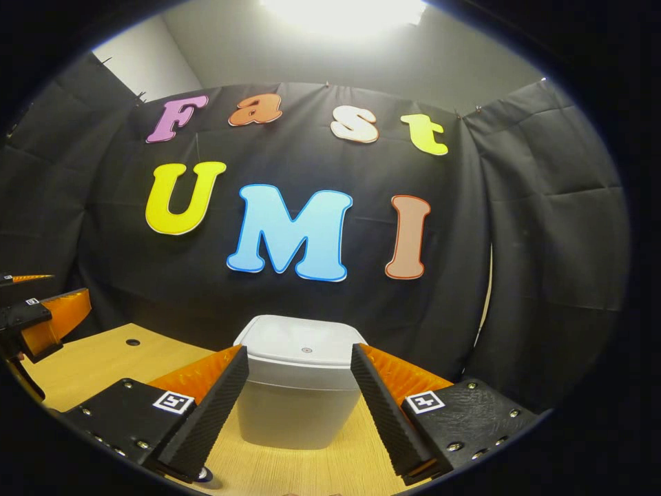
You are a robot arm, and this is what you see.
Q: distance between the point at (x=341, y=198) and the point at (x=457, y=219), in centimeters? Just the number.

42.9

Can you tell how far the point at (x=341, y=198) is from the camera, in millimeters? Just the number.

638

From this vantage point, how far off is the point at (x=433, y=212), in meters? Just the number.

0.691

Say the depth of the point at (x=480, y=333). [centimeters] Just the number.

59.0

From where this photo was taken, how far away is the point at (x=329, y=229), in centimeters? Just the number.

61.9

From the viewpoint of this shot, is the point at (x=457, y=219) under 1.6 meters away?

Yes

